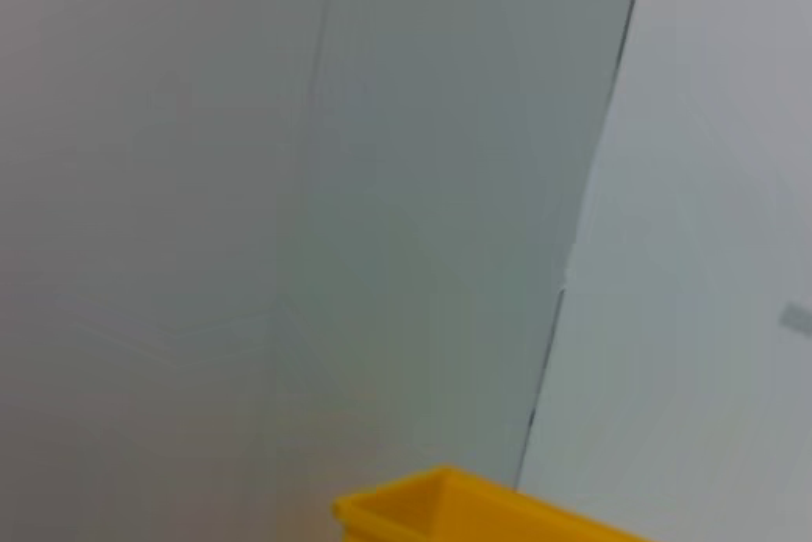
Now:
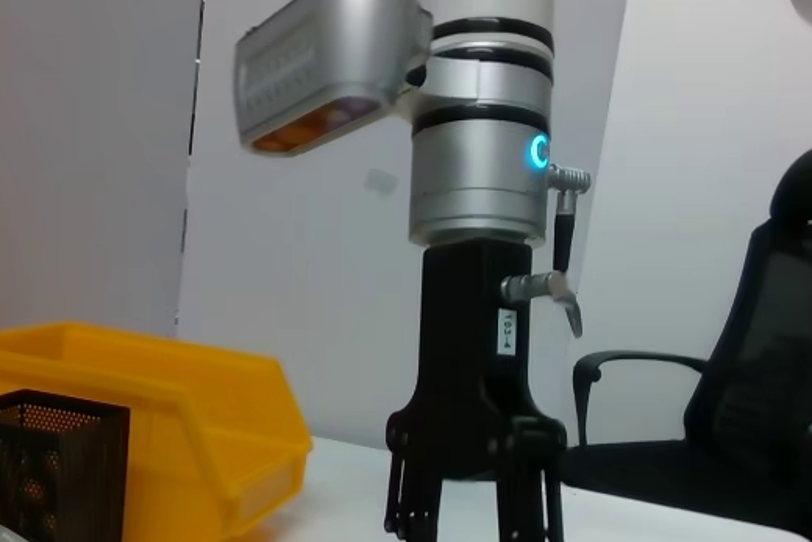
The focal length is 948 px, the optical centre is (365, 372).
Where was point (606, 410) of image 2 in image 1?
out of view
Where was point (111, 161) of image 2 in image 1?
[498, 279]
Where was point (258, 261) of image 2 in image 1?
[631, 389]
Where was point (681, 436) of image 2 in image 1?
out of view
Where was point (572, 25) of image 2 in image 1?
out of view
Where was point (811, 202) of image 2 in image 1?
out of view
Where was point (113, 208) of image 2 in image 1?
[491, 328]
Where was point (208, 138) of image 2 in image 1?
[592, 248]
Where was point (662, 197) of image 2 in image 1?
out of view
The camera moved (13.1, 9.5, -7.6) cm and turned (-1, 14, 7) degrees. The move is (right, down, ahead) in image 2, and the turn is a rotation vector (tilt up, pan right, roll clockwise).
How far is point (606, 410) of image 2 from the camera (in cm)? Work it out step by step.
Same point in image 1: out of view, so can't triangulate
Estimated depth ≈ 257.3 cm
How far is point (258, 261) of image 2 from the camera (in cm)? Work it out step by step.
Same point in image 1: (631, 389)
Lens distortion: small
With the camera's turn undone = (631, 389) rotated by (1, -14, -7) degrees = (392, 355)
Shift in x = 392 - 258 = 134 px
Pixels from centre = 392 - 365 = 27 px
Depth = (focal length × move right - pixels from centre × move ahead) / shift = (948 × 13.1 - 27 × (-7.6)) / 134 = (12418.8 - (-205.2)) / 134 = 12624 / 134 = 94.2 cm
